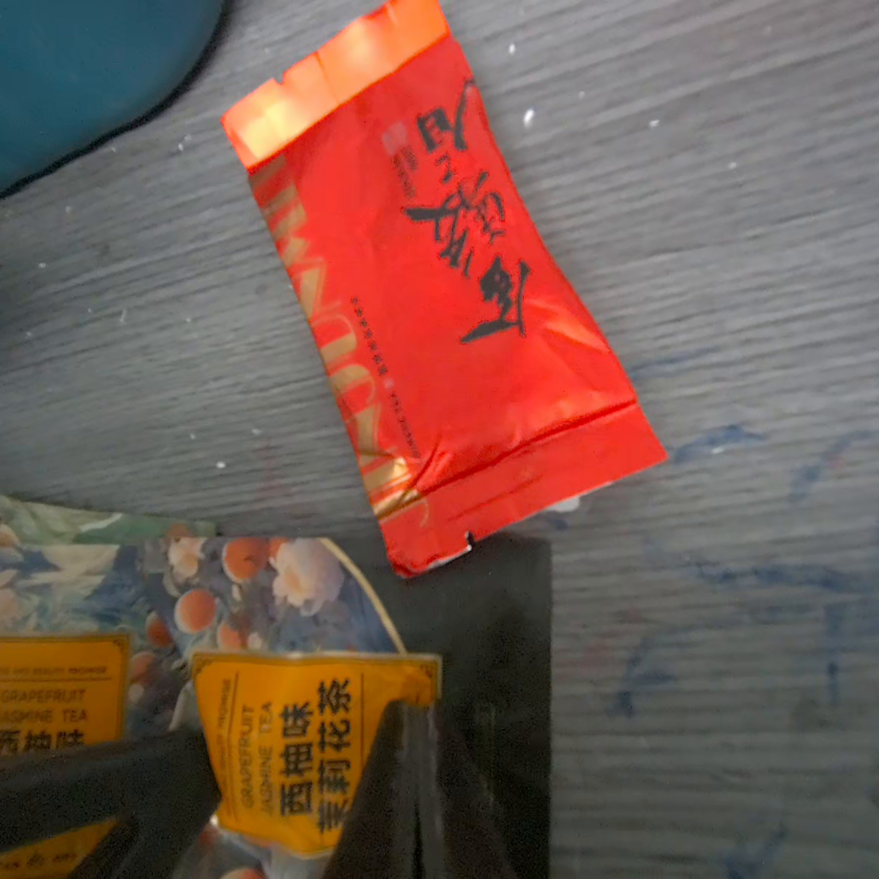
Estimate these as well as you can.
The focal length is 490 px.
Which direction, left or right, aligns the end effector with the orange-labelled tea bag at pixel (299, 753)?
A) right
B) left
B
